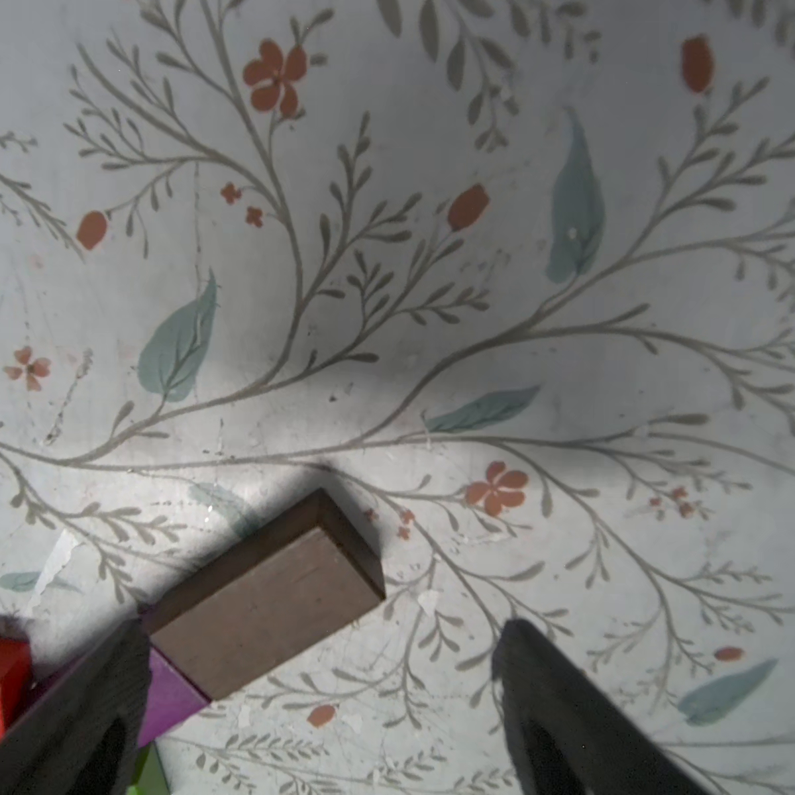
The dark brown block at x=299, y=578 sits 2 centimetres from the gripper's fingertips.
In the wrist camera image, the vertical offset of the purple block at x=175, y=699 from the gripper's pointing line is 4 centimetres down.
The side offset from the fingertips to the purple block at x=175, y=699 works out to 5 centimetres to the left.
